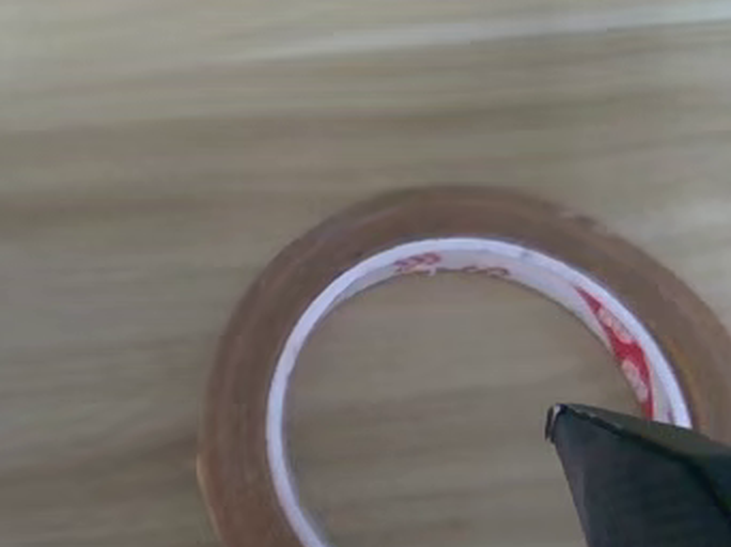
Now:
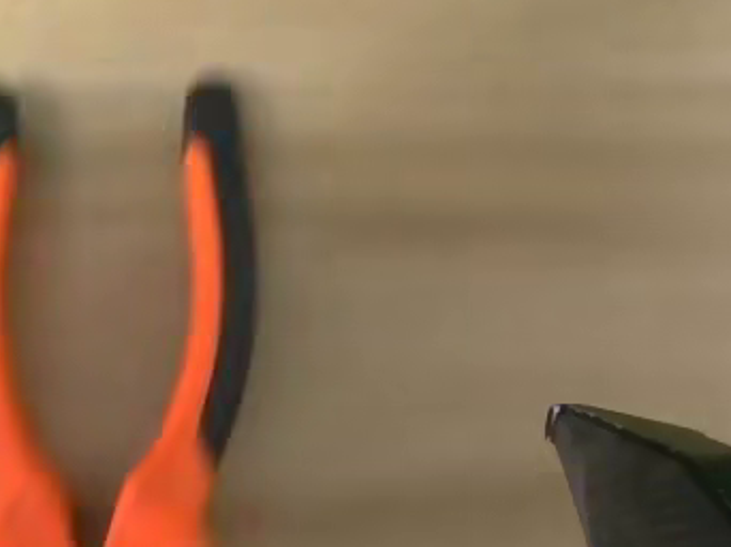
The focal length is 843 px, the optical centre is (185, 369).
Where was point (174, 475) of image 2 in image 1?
out of view
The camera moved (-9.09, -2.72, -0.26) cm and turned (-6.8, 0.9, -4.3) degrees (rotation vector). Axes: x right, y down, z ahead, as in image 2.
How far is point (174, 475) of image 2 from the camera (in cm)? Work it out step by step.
Match in image 1: out of view, so can't triangulate
Depth: about 15.8 cm
